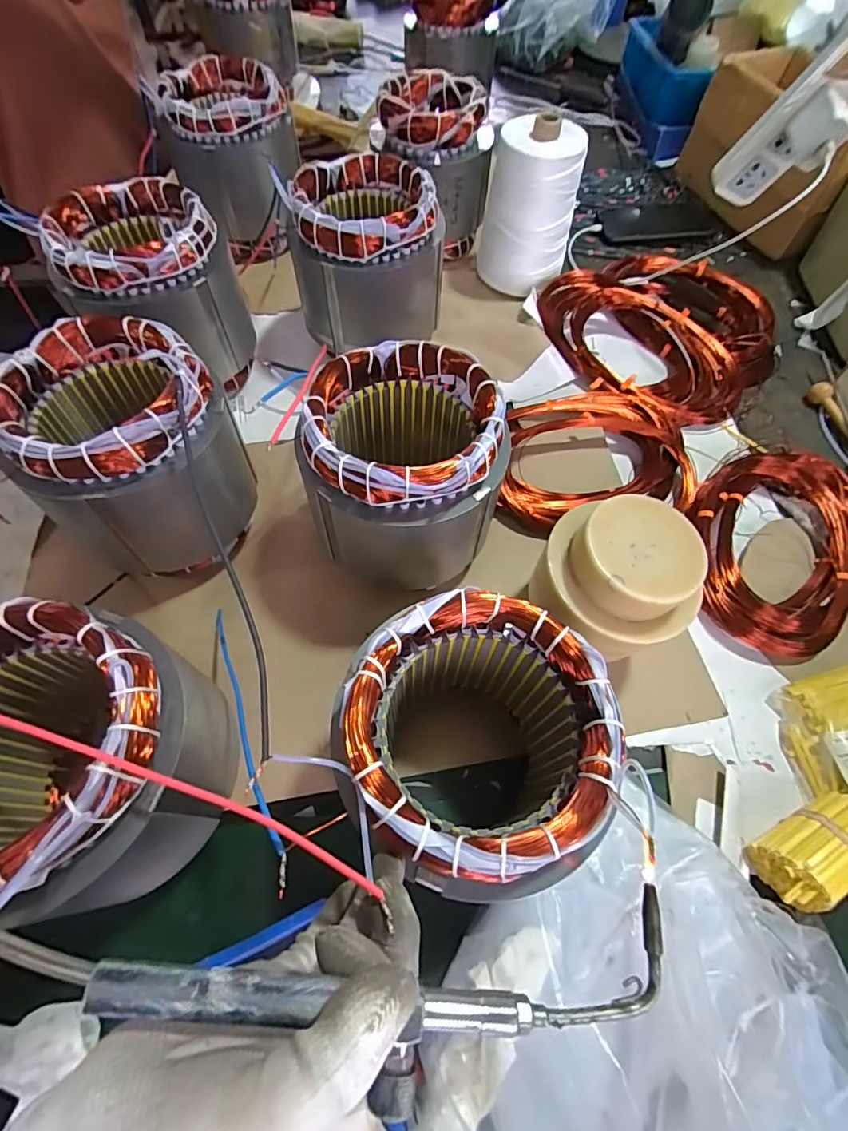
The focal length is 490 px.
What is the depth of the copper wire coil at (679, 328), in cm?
61.1
